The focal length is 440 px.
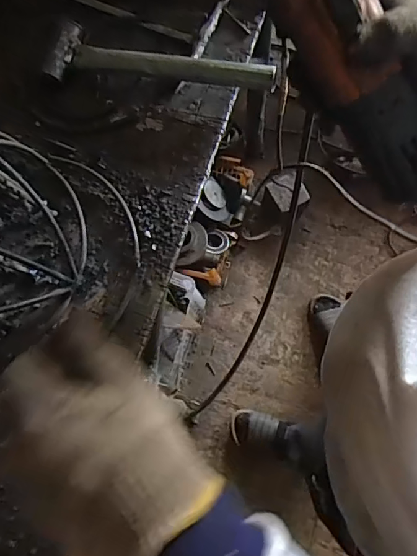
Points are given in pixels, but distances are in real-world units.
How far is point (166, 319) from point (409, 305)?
0.810 meters

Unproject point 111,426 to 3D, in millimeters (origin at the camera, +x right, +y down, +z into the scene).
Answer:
(-52, 79, 252)

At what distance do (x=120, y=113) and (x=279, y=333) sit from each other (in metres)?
0.929

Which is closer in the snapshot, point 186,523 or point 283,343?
point 186,523

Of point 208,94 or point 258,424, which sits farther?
point 258,424

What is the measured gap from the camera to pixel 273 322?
127.9cm

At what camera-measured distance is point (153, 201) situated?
16.72 inches

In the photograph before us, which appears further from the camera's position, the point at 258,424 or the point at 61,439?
the point at 258,424

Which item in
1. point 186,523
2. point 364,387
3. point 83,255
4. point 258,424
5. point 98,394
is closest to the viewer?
point 186,523

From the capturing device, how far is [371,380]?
0.944 feet

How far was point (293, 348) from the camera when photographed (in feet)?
4.143

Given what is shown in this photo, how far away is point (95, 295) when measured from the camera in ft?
1.329

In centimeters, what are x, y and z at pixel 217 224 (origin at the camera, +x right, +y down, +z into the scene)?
(2.9, -15.7, 125.7)

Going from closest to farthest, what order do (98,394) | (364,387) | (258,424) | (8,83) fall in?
(98,394)
(364,387)
(8,83)
(258,424)

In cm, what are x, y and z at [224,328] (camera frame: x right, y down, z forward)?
(4.9, 14.0, 127.5)

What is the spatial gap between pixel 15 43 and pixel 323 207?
1.022 meters

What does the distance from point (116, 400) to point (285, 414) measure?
1.054 m

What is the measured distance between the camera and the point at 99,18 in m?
0.472

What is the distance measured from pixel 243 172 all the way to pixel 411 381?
1045mm

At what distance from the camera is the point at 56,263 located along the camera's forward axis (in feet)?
1.372

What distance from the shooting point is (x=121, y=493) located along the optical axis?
9.59 inches

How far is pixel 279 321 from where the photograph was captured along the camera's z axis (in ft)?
4.191

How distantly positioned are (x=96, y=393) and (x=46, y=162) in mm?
263
